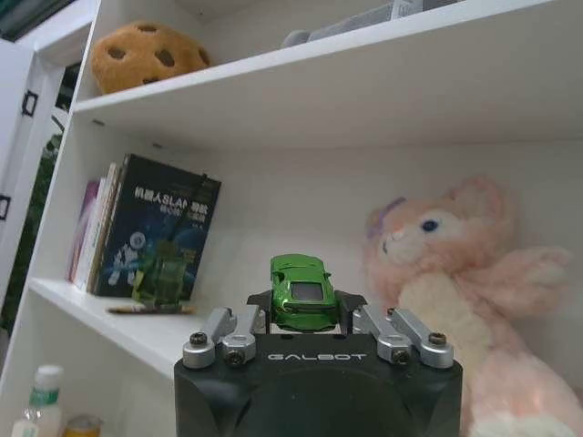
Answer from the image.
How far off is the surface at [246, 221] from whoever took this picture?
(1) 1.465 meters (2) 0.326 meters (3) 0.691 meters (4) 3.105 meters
(3)
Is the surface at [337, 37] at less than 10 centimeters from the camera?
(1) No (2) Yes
(1)
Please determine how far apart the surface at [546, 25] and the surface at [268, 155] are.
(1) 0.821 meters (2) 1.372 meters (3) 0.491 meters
(3)
